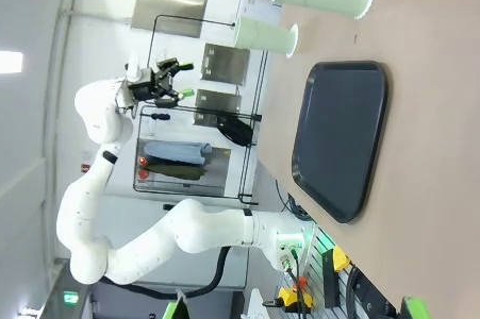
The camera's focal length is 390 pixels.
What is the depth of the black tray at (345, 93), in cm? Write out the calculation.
Actual size ≈ 26.5 cm
Edge pixels: (323, 207), (352, 62)
Size in the image = sqrt((352 - 323)^2 + (207 - 62)^2) = 148 px
Distance = focal length * actual size / size in the image = 390 * 26.5 / 148 = 69.8 cm
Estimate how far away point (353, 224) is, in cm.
60.9
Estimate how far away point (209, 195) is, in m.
4.588
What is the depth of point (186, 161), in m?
4.120
